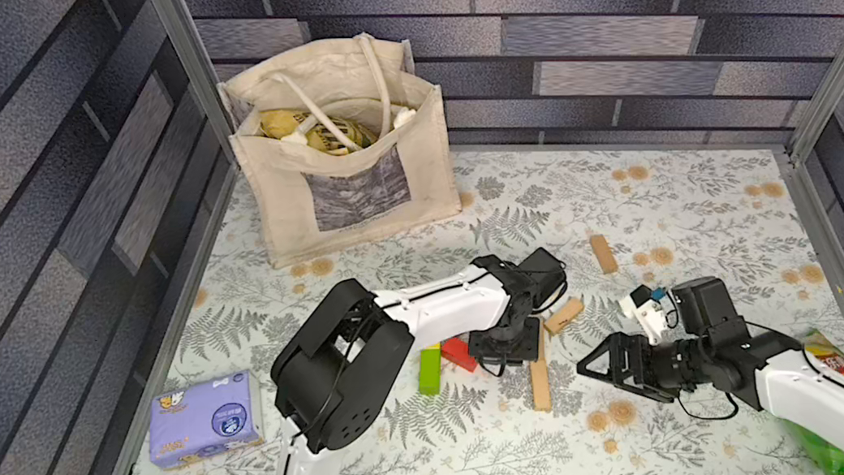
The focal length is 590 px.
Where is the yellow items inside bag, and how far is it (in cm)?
(277, 124), 92.3 cm
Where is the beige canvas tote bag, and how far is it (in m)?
(338, 142), 0.915 m
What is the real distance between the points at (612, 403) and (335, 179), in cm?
53.8
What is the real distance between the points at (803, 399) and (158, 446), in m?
0.80
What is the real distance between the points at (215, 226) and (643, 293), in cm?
84.2
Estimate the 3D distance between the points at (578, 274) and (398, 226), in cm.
34.5
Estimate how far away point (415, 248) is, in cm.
108.4
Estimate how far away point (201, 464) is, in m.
0.84
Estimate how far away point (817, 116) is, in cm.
118.4
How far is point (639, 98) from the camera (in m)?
1.18
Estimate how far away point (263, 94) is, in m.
0.96
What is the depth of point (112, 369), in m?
0.87
